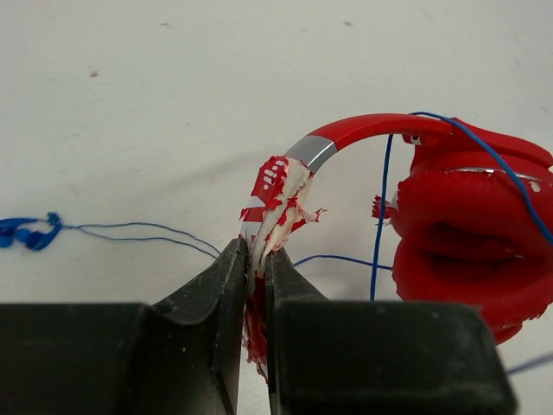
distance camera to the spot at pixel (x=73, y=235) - 11in
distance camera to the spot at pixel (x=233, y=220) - 12in
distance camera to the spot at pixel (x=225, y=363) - 3in
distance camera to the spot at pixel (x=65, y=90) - 12in
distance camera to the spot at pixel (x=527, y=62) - 17in
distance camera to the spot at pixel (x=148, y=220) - 12in
